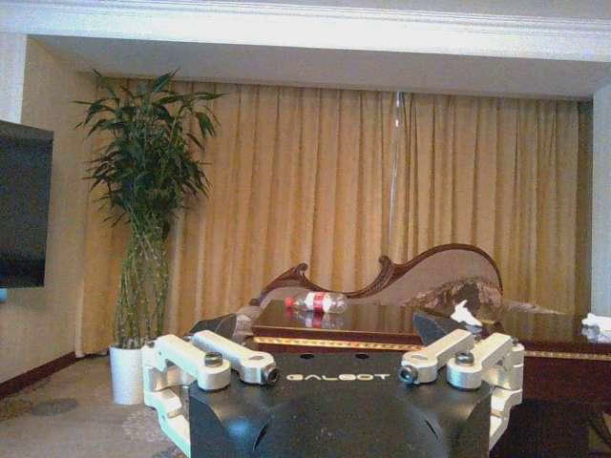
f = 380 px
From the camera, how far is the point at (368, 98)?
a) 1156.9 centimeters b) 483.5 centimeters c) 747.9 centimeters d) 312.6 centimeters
d)
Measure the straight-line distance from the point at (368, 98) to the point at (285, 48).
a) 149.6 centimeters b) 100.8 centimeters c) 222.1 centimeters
b)
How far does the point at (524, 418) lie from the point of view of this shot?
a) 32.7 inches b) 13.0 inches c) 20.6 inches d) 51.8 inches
d)
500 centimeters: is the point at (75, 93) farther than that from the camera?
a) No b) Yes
a)
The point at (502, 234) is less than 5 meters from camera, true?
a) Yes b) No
a)
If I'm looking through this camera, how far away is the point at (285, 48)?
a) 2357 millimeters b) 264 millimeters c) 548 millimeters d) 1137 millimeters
a)
